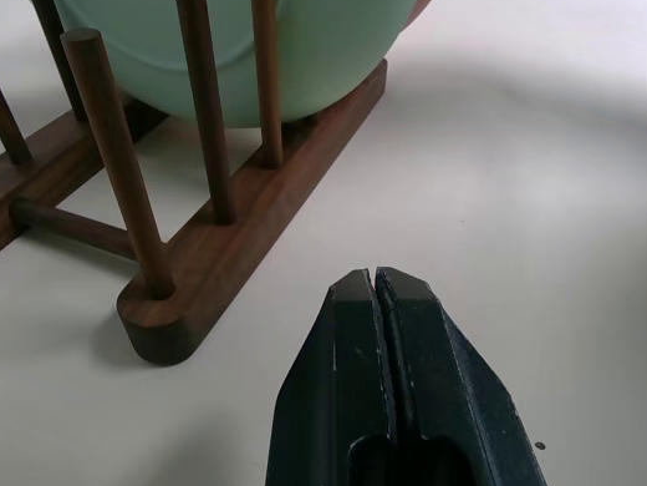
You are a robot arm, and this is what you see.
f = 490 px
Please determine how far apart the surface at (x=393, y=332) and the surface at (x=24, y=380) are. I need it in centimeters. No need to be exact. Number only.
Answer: 13
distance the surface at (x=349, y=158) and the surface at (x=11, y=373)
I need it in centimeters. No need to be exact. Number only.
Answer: 16
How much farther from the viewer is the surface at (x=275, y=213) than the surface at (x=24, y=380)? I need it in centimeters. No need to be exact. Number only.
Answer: 4
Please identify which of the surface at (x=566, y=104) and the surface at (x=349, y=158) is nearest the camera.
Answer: surface at (x=349, y=158)
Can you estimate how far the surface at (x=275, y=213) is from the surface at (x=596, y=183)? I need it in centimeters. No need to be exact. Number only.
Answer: 15
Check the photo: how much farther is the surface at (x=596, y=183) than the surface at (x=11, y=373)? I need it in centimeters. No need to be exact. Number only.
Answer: 8
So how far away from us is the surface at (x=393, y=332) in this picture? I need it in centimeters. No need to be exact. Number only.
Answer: 7
